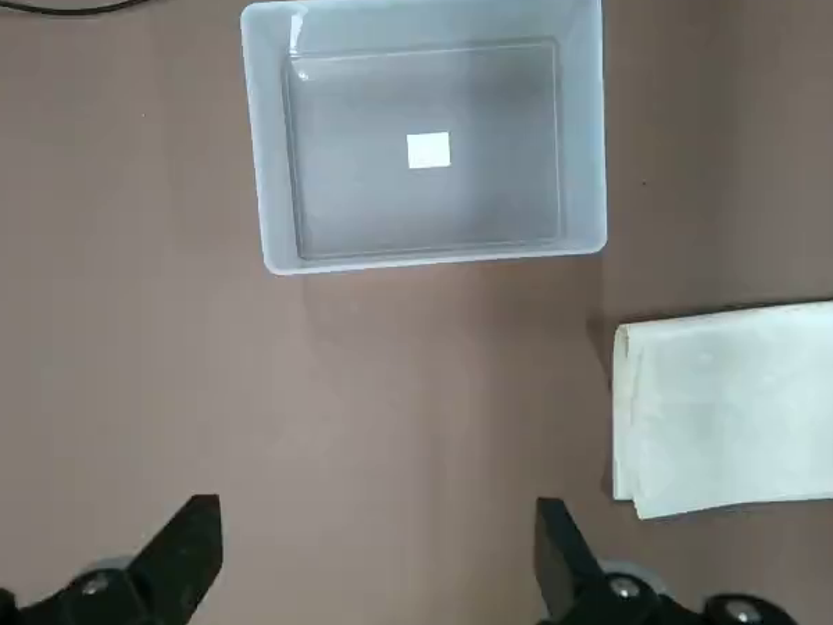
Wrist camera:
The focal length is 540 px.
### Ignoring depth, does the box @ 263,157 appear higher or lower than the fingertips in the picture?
higher

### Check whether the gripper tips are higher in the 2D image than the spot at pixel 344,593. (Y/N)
Y

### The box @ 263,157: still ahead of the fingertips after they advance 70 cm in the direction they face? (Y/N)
N

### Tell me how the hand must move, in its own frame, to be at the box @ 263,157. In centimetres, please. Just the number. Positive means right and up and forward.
-13.9, 16.9, 37.8

